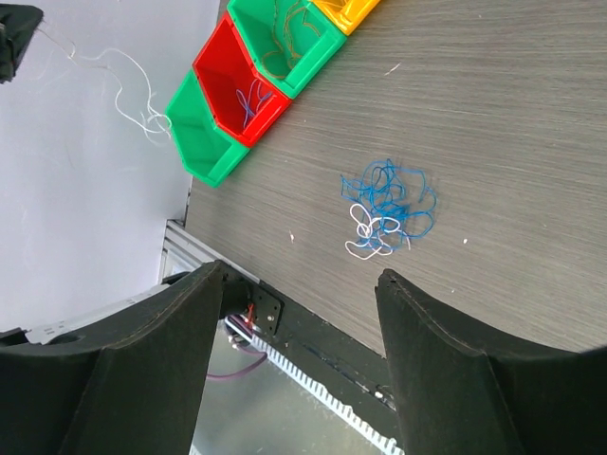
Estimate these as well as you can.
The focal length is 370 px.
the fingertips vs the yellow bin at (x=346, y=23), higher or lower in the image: Lower.
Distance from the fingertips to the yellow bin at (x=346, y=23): 17.4 in.
